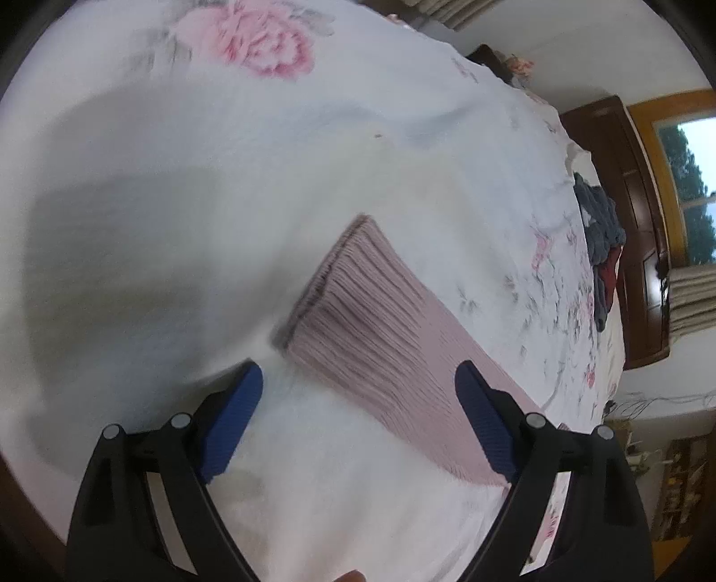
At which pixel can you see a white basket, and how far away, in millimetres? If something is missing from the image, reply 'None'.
None

need distance the surface at (510,180) to the surface at (138,422)
Give it in millimetres. Number only.
474

Straight-line distance, the surface at (147,314) to the surface at (176,350)? Give it in millimetres. Number only.
19

